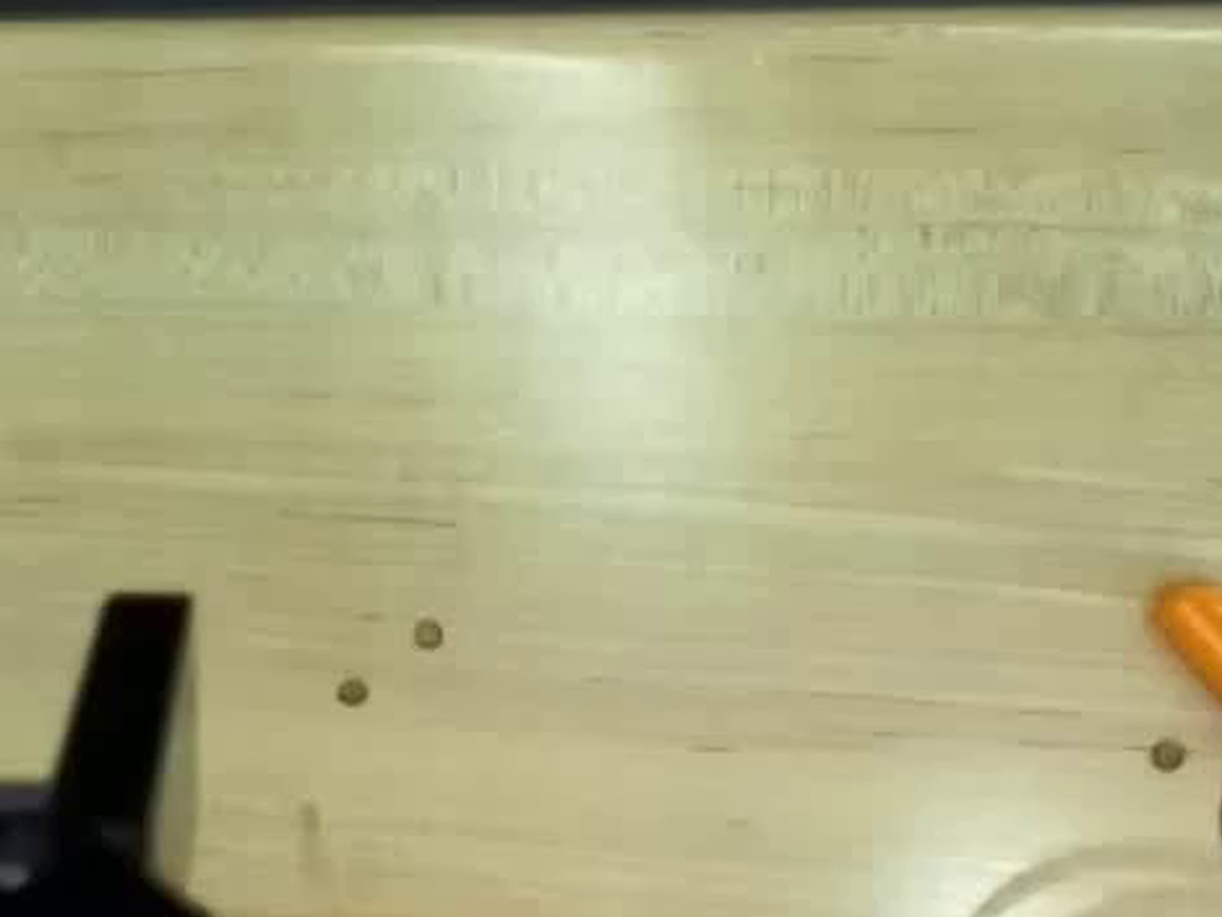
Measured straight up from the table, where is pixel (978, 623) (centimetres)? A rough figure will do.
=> It's 0 cm up.
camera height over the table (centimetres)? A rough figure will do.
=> It's 34 cm up.
